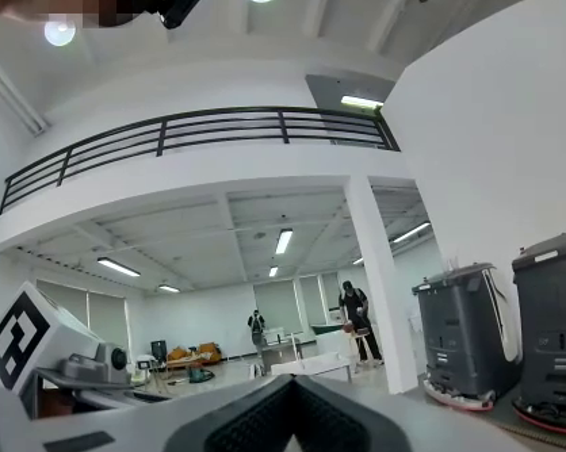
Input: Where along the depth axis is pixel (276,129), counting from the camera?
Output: about 244 centimeters
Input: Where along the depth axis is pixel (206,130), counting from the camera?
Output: about 229 centimeters
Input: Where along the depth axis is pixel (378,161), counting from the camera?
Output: about 224 centimeters
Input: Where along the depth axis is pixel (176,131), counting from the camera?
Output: about 225 centimeters
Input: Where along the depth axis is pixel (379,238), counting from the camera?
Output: about 181 centimeters
